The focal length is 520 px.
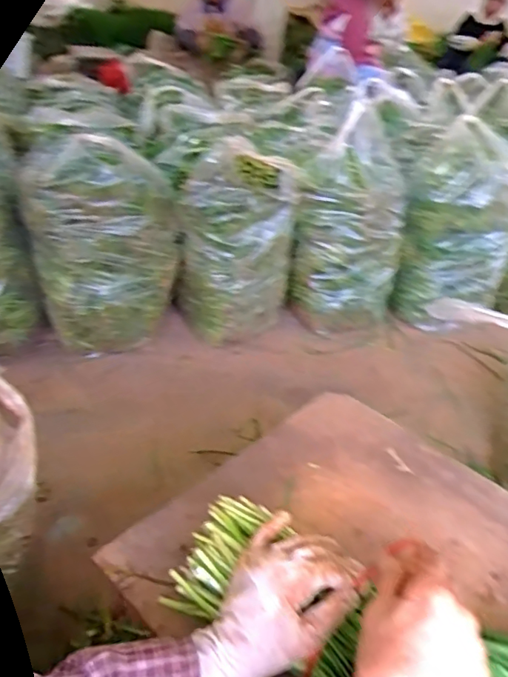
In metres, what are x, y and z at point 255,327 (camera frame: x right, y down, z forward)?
(0.005, -0.031, 1.431)

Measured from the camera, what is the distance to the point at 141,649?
1.286 feet

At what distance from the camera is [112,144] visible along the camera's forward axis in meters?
1.194

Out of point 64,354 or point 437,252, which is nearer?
point 64,354

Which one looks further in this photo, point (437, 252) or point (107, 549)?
point (437, 252)

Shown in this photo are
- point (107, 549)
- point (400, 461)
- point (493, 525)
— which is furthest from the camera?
point (400, 461)

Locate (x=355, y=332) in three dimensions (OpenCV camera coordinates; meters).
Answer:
(0.297, -0.018, 1.538)

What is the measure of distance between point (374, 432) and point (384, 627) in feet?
1.330

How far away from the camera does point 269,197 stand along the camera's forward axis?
1.281 meters

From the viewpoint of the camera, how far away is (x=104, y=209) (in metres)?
1.162

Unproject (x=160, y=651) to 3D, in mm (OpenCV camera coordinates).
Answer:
(-70, 233, 391)

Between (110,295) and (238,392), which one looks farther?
(238,392)

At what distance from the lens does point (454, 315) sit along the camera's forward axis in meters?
1.002

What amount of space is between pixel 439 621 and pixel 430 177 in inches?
48.56

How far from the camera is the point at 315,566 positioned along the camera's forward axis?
0.423 m

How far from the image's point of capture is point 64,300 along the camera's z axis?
4.046ft

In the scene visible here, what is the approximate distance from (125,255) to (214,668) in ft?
3.263

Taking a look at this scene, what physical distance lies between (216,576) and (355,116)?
111.5cm

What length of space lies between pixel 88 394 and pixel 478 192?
3.642 ft

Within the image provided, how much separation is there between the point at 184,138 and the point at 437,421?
943mm

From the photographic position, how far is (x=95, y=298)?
124.6 centimetres

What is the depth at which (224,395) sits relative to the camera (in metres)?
1.403

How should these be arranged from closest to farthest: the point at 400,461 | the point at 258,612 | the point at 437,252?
the point at 258,612
the point at 400,461
the point at 437,252
